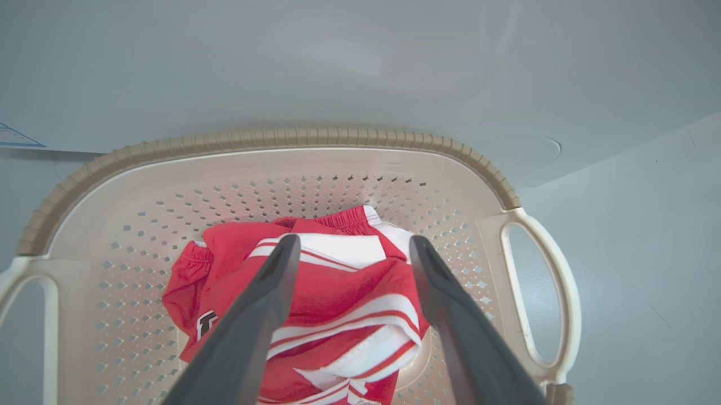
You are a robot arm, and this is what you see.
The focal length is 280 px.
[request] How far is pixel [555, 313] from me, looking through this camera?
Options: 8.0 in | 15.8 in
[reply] 15.8 in
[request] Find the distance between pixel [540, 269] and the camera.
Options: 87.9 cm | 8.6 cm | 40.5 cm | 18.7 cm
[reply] 40.5 cm
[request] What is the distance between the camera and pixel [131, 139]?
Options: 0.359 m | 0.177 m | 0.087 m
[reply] 0.177 m
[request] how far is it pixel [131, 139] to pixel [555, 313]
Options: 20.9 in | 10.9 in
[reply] 20.9 in
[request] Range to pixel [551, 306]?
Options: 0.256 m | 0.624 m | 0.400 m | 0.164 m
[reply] 0.400 m
